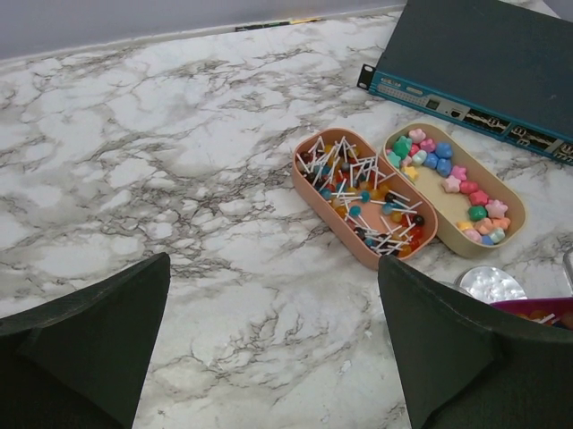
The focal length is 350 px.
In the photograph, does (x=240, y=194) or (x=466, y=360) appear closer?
(x=466, y=360)

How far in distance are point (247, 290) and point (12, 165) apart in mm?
344

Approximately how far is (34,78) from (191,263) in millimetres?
391

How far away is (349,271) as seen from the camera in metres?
0.409

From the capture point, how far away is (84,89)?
0.512 m

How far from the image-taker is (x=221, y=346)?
1.184ft

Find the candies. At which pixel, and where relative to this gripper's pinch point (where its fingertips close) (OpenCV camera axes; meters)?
[431,157], offset (0.198, -0.102, 0.324)

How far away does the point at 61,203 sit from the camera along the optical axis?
1.389 ft

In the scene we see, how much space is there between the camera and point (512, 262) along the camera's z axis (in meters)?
0.430

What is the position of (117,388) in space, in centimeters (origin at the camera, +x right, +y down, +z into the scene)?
(-5.1, 5.1, 10.3)

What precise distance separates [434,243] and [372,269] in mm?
90

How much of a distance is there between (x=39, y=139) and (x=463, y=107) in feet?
1.942

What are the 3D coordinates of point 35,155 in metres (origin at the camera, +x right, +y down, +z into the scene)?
(-0.331, -0.082, 0.452)

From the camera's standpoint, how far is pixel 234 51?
1.887ft

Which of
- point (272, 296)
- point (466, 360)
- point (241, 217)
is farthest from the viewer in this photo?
point (241, 217)

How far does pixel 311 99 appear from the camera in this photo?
53.5cm

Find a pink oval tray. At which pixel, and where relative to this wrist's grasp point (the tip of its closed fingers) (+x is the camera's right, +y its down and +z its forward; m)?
(304, 183), offset (0.025, -0.061, 0.269)

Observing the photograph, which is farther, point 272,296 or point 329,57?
point 329,57

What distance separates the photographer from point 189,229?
420 mm

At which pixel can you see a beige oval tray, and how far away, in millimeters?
(443,201), 458 millimeters
